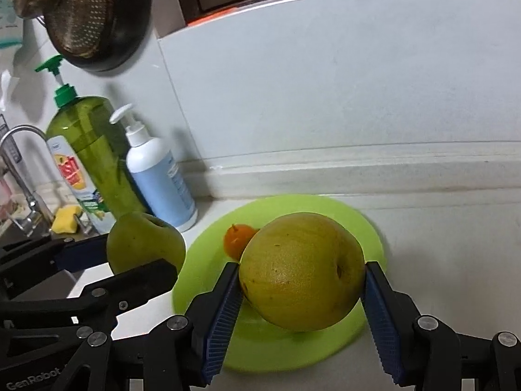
The yellow pear at (x=301, y=272) measures 5 centimetres across.
The distance from the camera to the green plate at (x=260, y=345) is 22 centimetres.
In terms of distance to the camera, between the orange at (x=237, y=237) and the yellow pear at (x=301, y=272) the larger belongs to the orange.
